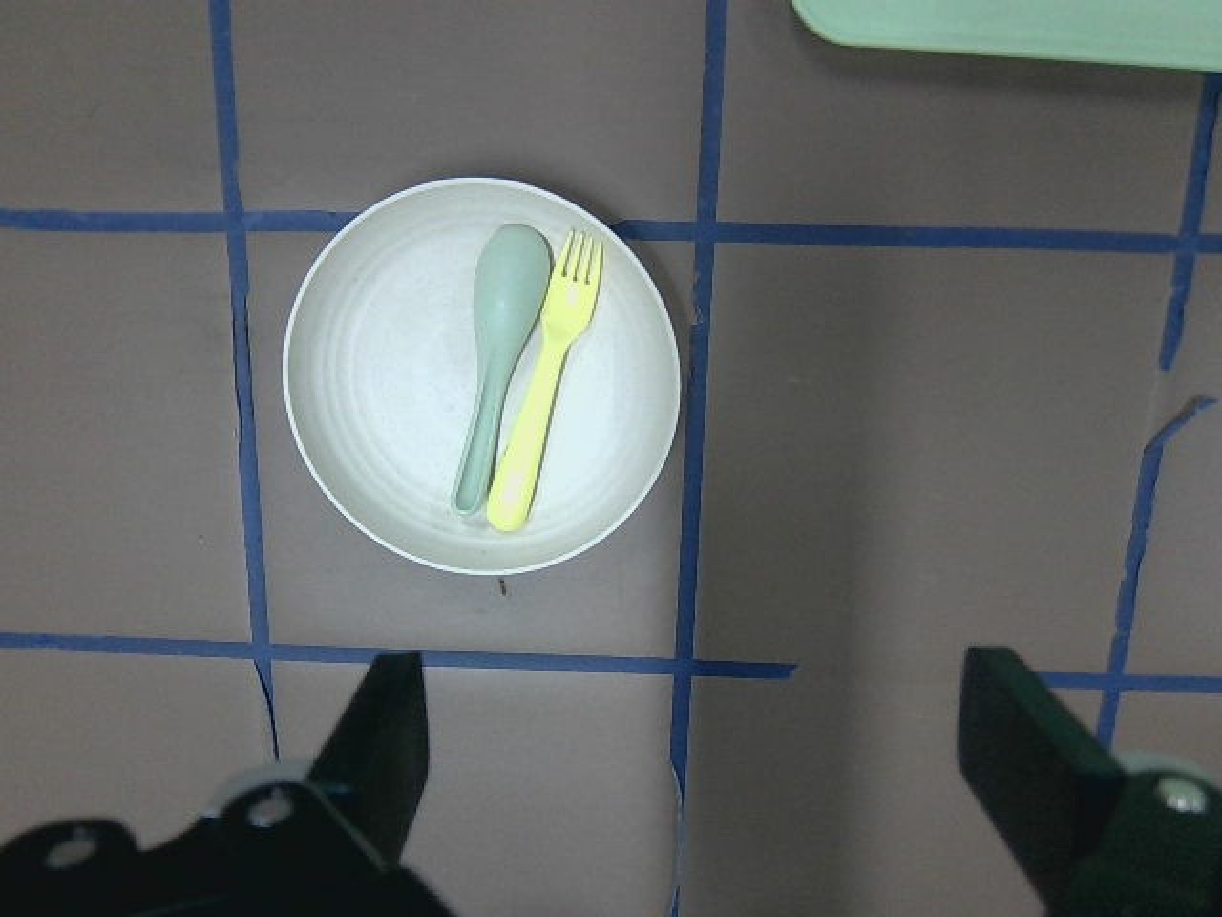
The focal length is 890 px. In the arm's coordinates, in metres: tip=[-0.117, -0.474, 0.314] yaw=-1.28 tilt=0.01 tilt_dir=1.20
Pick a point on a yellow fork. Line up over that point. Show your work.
Yellow fork: pixel (569, 297)
Where the gripper would land: (667, 414)
Offset right in the image ≈ -0.047 m
Offset up in the image ≈ 0.059 m
Image right, in the arm's axes = (cos(yaw), sin(yaw)) = (cos(-1.28), sin(-1.28)) = (0.287, -0.958)
Image up, in the arm's axes = (-sin(yaw), cos(yaw)) = (0.958, 0.287)
Move = offset right × image right + offset up × image up = -0.047 × (0.287, -0.958) + 0.059 × (0.958, 0.287) = (0.043, 0.062) m
Goal = tip + move = (-0.117, -0.474) + (0.043, 0.062) = (-0.074, -0.412) m
Distance to move = √(0.043² + 0.062²) = 0.075 m
Already lined up (within 0.02 m)? 0.075 ≥ 0.02, so no
